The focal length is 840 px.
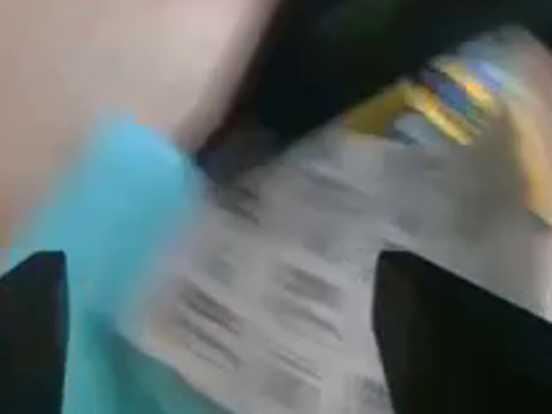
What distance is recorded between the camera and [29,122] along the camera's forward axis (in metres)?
0.161

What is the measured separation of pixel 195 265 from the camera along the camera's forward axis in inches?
4.89

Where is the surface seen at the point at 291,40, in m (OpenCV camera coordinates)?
(0.002, -0.025, 0.125)

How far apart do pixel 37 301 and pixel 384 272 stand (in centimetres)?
4.3

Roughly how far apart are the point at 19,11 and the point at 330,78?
81 mm

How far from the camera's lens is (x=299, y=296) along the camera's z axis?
0.127 meters

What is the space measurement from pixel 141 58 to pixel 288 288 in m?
0.091

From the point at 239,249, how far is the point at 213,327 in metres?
0.014

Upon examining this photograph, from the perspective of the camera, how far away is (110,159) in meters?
0.168

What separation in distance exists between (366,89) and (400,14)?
1.2 centimetres

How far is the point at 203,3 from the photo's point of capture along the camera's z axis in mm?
230

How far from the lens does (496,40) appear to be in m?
0.126

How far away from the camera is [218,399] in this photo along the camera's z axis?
0.372 feet

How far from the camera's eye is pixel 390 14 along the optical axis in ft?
0.404

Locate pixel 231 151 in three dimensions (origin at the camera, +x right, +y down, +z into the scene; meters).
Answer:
(-0.007, -0.009, 0.131)

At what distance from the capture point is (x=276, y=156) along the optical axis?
13.1 centimetres

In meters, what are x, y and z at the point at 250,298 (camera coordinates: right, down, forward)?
(-0.004, 0.013, 0.124)
